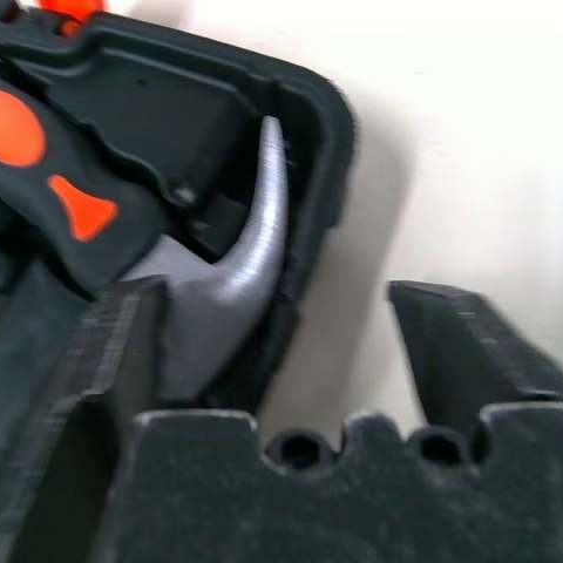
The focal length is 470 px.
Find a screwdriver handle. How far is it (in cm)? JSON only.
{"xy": [102, 222], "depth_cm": 12.3}
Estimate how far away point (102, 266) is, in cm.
11.9
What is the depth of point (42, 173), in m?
0.13
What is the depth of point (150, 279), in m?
0.10
